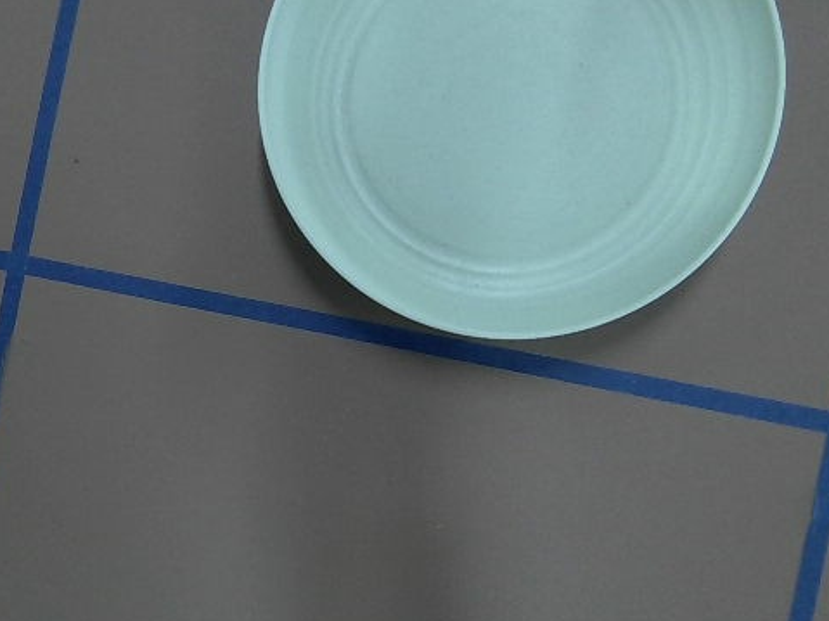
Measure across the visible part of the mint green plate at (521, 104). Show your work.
Physical size ≈ 22.6 cm
Edges: (262, 123), (779, 123)
Size in the image = 779 - 262 = 517 px
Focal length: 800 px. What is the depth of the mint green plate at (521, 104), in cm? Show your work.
Depth = focal length × physical size / size in the image = 800 × 22.6 / 517 = 35.0 cm
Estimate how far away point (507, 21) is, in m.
0.378
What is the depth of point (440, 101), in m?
0.382
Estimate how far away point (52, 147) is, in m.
0.415
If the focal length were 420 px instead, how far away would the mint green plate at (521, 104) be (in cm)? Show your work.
Depth = focal length × physical size / size in the image = 420 × 22.6 / 517 = 18.4 cm
